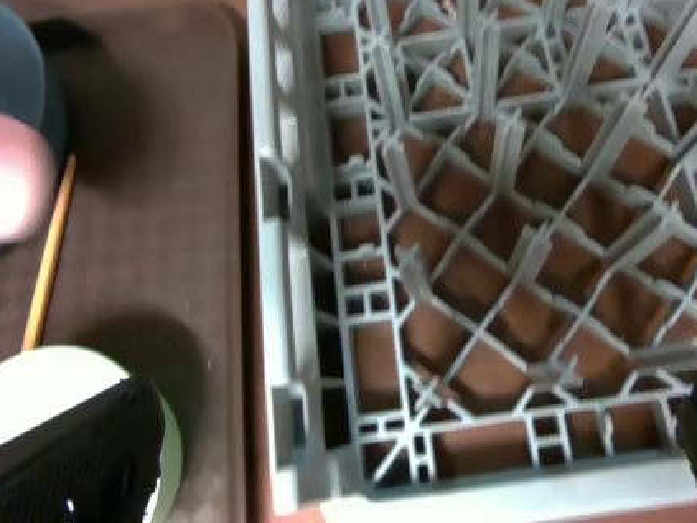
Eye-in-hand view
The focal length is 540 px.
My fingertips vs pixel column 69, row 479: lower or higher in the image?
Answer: Higher
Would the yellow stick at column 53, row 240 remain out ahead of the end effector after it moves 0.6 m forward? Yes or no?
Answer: No
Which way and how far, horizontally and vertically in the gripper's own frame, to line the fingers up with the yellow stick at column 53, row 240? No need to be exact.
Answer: 23 cm to the left and 8 cm down
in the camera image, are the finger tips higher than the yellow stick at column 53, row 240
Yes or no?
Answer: No
